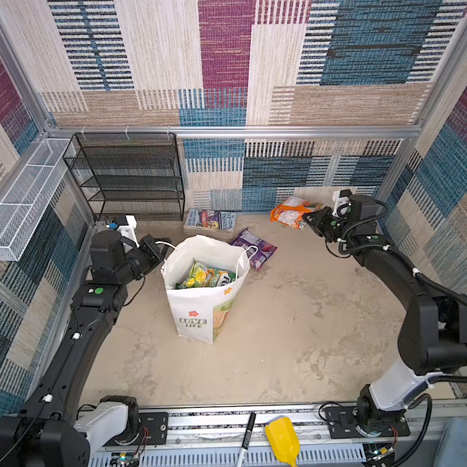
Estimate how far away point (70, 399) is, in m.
0.419
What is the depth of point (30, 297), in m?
0.867
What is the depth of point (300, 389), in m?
0.808
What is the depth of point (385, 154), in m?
1.084
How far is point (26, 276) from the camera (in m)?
0.852
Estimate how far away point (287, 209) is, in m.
0.965
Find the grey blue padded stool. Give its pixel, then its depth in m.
(459, 445), 0.695 m
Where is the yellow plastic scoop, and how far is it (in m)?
(283, 436), 0.733 m
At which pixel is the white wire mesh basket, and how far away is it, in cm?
(37, 177), 86.1 cm
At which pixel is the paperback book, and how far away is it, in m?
(214, 220), 1.193 m
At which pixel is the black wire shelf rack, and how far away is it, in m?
(111, 165), 1.076 m
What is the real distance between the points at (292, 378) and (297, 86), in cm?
85.1
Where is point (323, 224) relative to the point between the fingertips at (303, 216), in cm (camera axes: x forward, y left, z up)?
-9.4, -3.0, -3.2
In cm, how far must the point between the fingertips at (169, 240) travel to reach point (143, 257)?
11.4
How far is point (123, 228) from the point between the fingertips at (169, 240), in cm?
12.4
